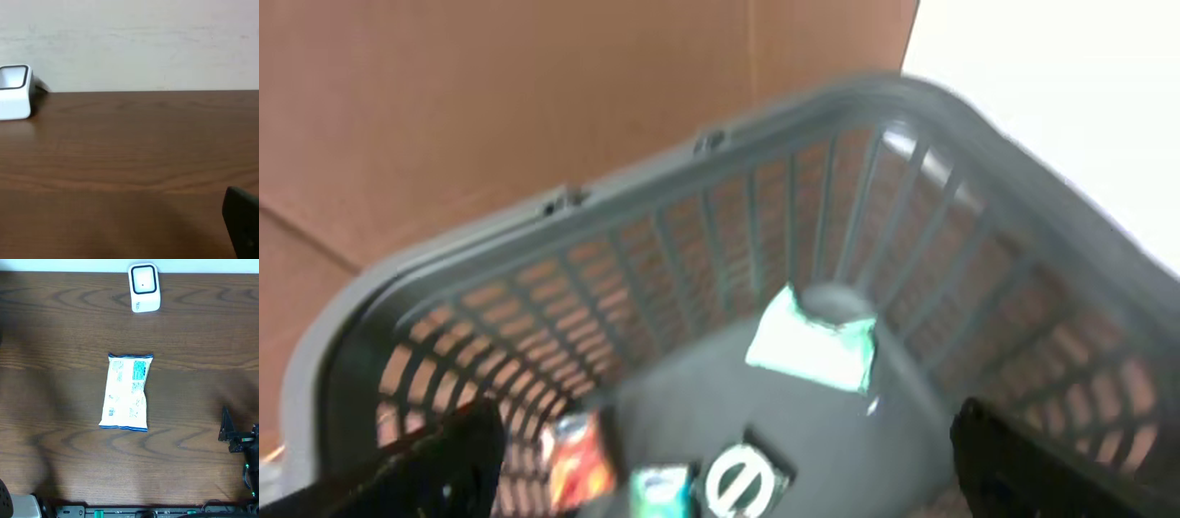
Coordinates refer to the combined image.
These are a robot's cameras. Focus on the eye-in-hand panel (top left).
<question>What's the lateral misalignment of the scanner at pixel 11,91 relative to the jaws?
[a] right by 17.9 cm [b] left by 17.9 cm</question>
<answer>b</answer>
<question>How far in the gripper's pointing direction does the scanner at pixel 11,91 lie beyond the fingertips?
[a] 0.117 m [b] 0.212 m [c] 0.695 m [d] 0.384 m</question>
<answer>d</answer>
